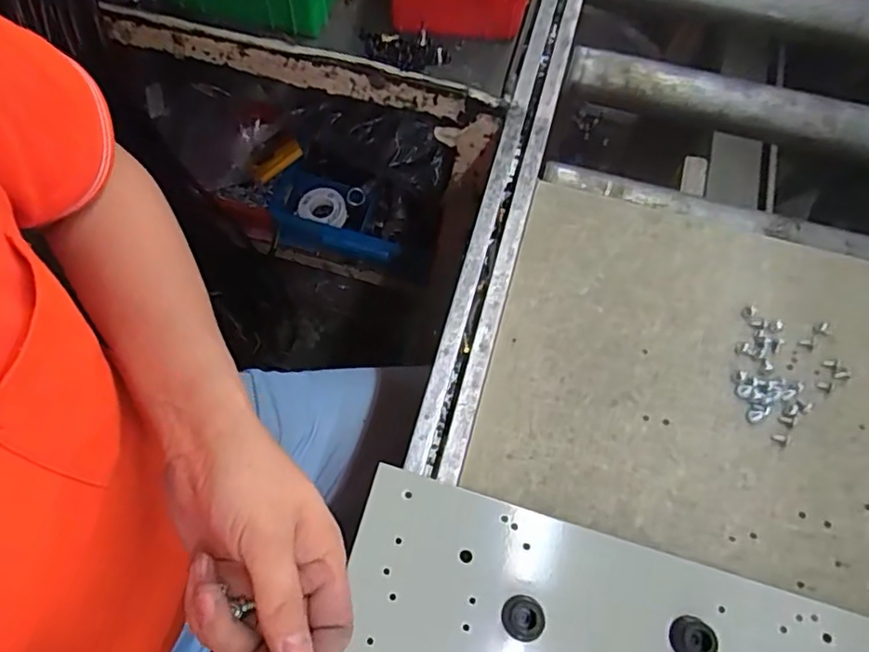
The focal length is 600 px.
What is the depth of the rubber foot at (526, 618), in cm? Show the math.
Edges: (523, 594), (523, 643)
Actual span ≈ 2.9 cm
Span in the image = 643 - 594 = 49 px
Depth = focal length × actual span / span in the image = 600 × 2.9 / 49 = 35.5 cm
